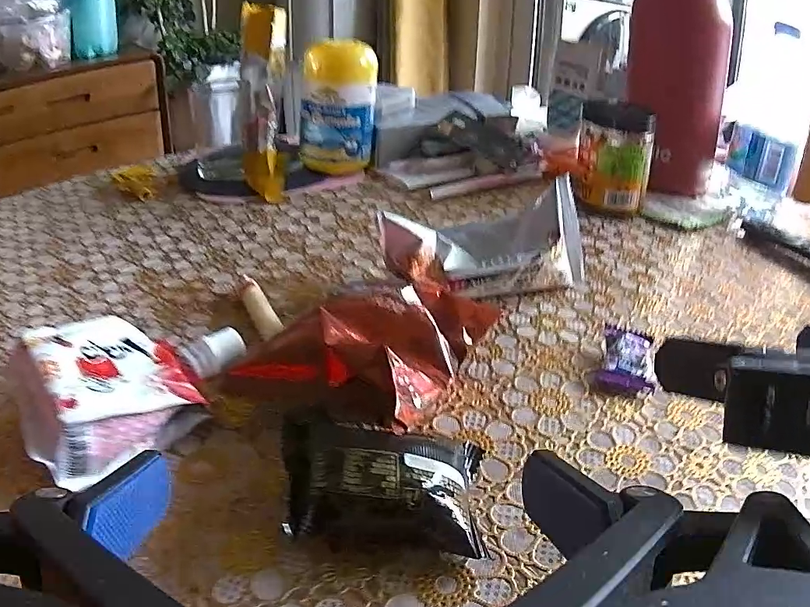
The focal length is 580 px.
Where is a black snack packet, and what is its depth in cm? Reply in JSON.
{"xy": [382, 482], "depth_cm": 17.2}
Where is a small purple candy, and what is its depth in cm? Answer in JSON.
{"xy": [627, 360], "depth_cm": 24.8}
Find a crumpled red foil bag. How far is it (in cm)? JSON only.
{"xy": [360, 348], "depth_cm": 21.3}
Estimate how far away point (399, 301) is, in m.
0.24
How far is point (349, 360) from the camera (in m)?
0.21
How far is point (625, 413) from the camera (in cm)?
23.3
